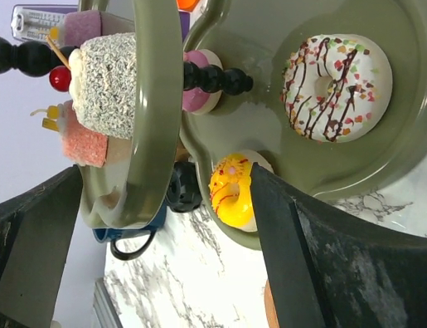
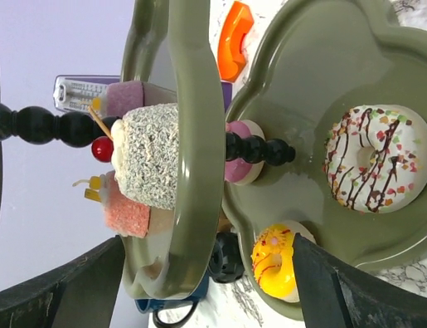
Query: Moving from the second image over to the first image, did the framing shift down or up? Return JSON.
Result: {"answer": "down"}
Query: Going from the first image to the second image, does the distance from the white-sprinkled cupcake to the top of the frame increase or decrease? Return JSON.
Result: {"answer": "increase"}
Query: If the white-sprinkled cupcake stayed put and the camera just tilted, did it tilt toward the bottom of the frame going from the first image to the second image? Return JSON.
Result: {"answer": "no"}
